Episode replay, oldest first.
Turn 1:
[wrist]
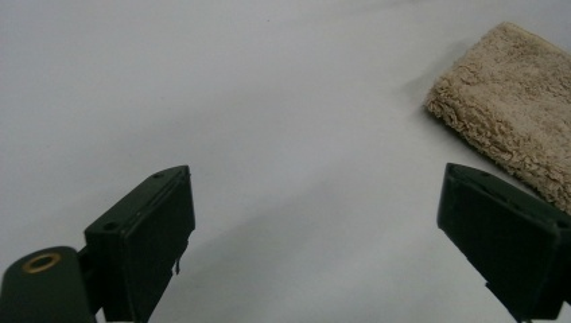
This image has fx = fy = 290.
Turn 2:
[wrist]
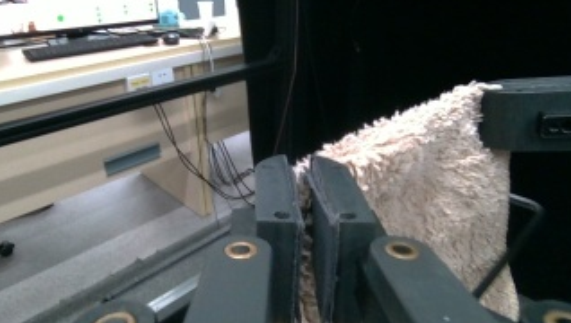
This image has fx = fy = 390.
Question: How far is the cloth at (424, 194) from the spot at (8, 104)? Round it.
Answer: 46 in

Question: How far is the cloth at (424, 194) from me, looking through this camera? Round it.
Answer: 6 in

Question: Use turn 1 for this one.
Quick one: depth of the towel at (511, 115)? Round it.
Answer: 7 in

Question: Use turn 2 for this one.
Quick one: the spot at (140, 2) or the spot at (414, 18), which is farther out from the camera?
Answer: The spot at (140, 2)

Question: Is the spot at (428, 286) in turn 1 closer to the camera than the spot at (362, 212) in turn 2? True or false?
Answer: False

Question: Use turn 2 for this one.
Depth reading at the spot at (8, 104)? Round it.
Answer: 39 in

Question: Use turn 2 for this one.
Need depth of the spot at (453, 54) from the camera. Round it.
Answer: 43 in

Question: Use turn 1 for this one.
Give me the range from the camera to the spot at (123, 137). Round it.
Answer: 6 in

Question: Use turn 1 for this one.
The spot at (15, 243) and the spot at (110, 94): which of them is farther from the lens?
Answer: The spot at (110, 94)

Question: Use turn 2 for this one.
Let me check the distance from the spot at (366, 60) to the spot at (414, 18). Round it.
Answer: 8 in

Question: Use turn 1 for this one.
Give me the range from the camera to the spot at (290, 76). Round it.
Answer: 8 in

